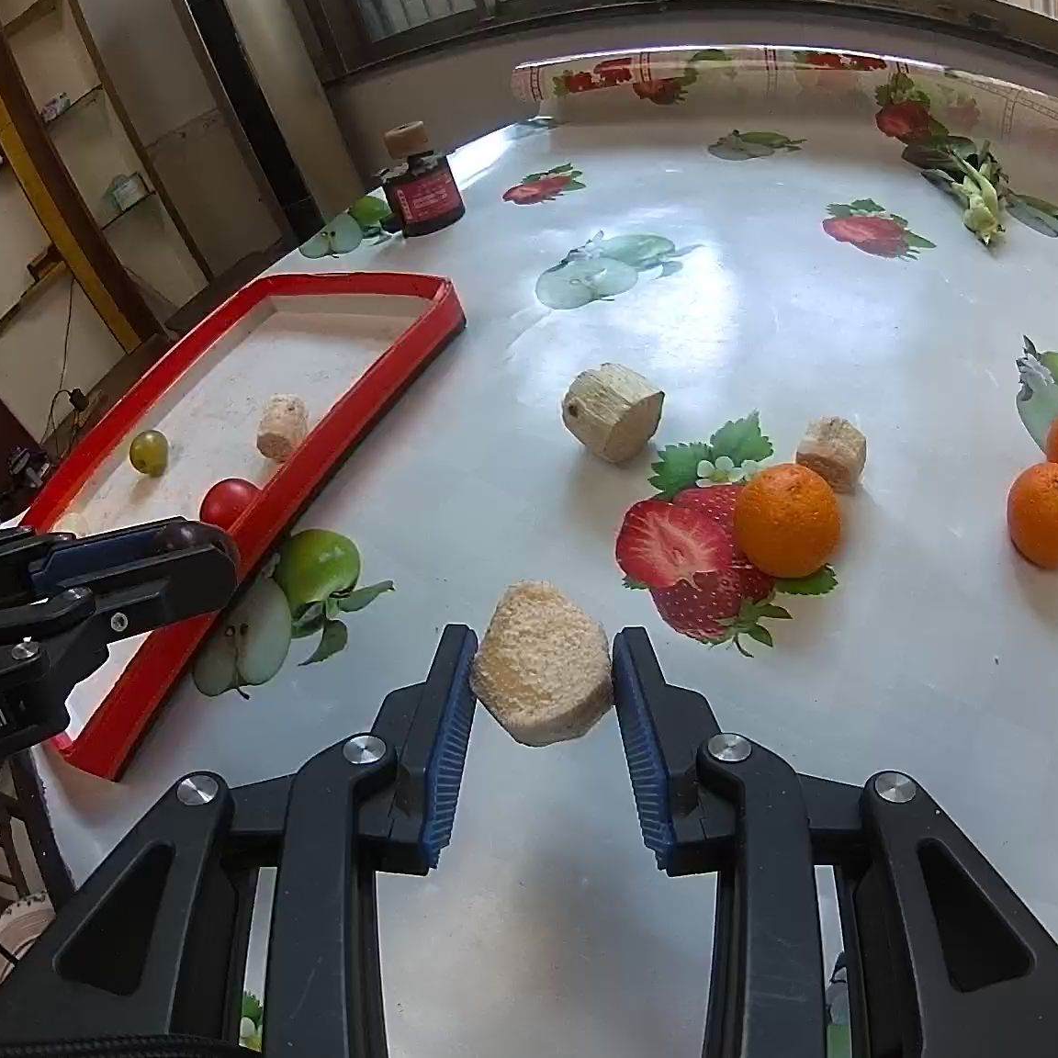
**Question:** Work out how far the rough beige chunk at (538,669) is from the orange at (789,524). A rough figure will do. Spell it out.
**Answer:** Nine centimetres

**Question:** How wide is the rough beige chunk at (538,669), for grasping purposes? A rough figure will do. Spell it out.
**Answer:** Three centimetres

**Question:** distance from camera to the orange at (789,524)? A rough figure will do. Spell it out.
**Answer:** Fifteen centimetres

